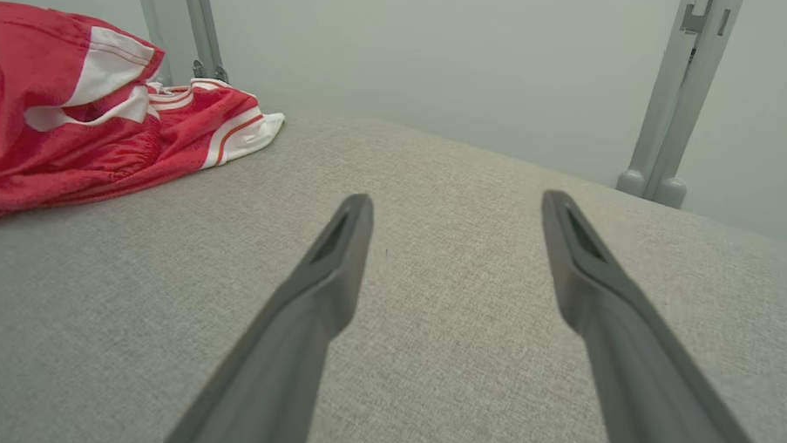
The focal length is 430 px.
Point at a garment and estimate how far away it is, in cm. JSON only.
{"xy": [64, 132], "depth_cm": 31.8}
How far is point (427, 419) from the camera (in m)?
0.203
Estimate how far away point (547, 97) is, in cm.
67.0
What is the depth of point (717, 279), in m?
0.288
